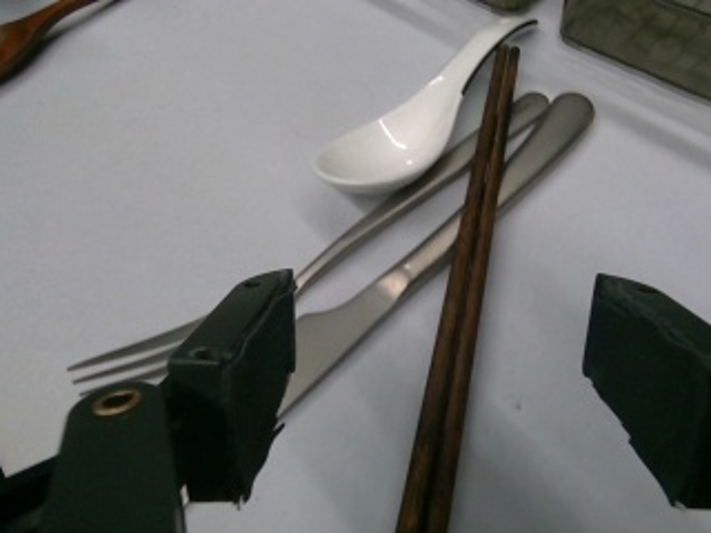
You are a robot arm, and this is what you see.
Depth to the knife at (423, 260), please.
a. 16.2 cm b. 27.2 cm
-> a. 16.2 cm
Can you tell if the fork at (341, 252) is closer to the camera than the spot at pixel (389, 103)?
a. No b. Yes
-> b. Yes
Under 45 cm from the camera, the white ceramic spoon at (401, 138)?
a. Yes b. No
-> a. Yes
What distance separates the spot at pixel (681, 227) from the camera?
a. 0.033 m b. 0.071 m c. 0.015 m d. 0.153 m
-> d. 0.153 m
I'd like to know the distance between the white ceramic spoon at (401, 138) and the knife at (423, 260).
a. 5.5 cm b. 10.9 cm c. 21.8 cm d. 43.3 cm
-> a. 5.5 cm
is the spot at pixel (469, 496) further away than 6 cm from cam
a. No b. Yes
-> b. Yes
